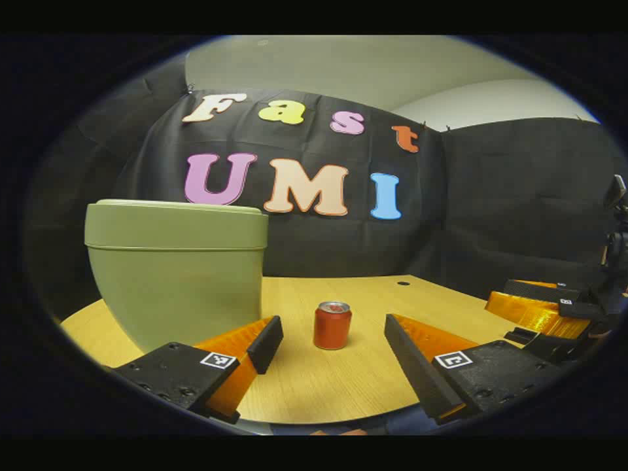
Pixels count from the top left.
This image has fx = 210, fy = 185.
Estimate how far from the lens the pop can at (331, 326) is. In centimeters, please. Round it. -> 32 centimeters.
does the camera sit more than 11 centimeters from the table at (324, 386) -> Yes.
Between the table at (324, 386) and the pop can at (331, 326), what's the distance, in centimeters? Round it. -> 12 centimeters.
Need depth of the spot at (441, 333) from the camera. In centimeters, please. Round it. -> 9 centimeters.
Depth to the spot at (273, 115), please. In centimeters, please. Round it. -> 86 centimeters.
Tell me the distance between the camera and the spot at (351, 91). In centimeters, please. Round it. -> 188 centimeters.
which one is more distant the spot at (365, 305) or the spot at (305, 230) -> The spot at (305, 230).
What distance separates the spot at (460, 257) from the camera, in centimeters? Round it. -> 78 centimeters.
